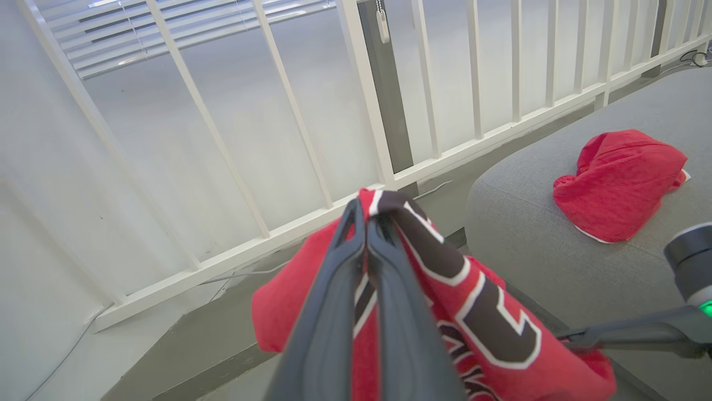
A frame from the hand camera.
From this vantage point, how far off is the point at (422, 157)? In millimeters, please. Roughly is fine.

About 1136mm.

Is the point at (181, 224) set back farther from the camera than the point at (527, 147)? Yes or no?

Yes.

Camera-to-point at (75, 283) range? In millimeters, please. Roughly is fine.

About 585mm.

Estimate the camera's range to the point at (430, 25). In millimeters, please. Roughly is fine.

About 961mm.

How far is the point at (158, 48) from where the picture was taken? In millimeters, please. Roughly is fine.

About 557mm.

